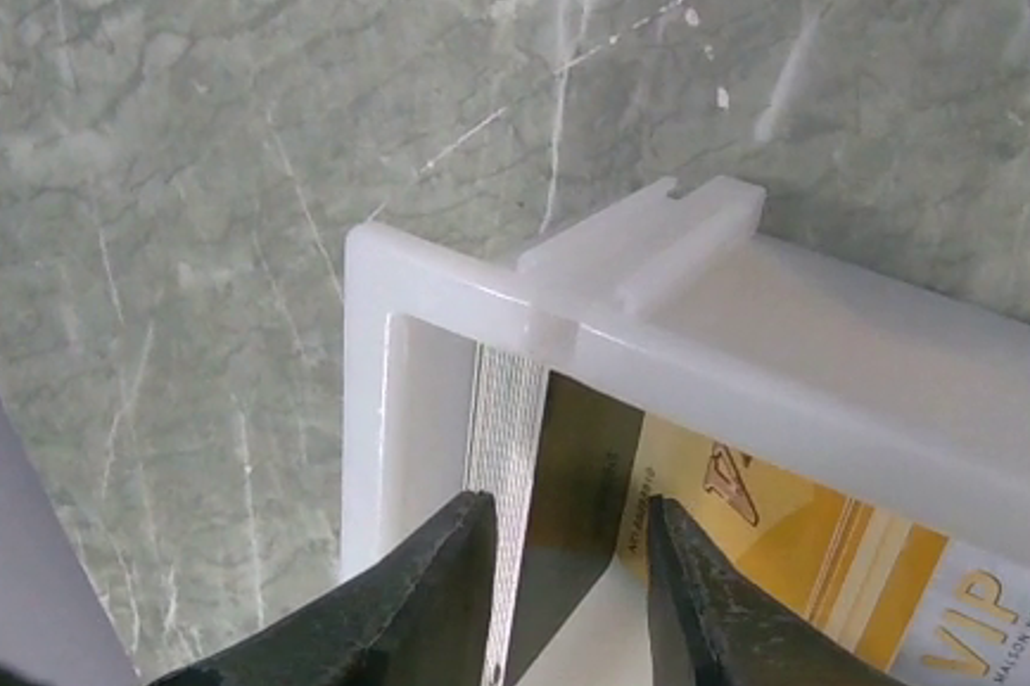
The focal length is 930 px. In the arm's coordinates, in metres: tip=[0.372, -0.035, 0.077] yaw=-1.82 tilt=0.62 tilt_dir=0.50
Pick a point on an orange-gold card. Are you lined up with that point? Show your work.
Orange-gold card: at (872, 561)
Where the gripper would land if lowered straight down: (748, 374)
Error right in the image ~ 0.035 m
Error up in the image ~ -0.023 m
Image right, in the arm's axes = (cos(yaw), sin(yaw)) = (cos(-1.82), sin(-1.82)) = (-0.247, -0.969)
Image up, in the arm's axes = (-sin(yaw), cos(yaw)) = (0.969, -0.247)
Move = error right * image right + error up * image up = 0.035 * (-0.247, -0.969) + (-0.023) * (0.969, -0.247) = (-0.031, -0.028) m
Goal = tip + move = (0.372, -0.035) + (-0.031, -0.028) = (0.341, -0.063) m
Distance to move = sqrt((-0.031)**2 + (-0.028)**2) = 0.042 m
Lined up (within 0.02 m)? 0.042 >= 0.02, so no
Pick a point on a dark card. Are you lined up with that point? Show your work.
Dark card: at (558, 513)
Where the gripper would land if lowered straight down: (748, 374)
Error right in the image ~ -0.022 m
Error up in the image ~ -0.016 m
Image right, in the arm's axes = (cos(yaw), sin(yaw)) = (cos(-1.82), sin(-1.82)) = (-0.247, -0.969)
Image up, in the arm's axes = (-sin(yaw), cos(yaw)) = (0.969, -0.247)
Move = error right * image right + error up * image up = -0.022 * (-0.247, -0.969) + (-0.016) * (0.969, -0.247) = (-0.010, 0.025) m
Goal = tip + move = (0.372, -0.035) + (-0.010, 0.025) = (0.362, -0.010) m
Distance to move = sqrt((-0.010)**2 + 0.025**2) = 0.027 m
Lined up (within 0.02 m)? 0.027 >= 0.02, so no
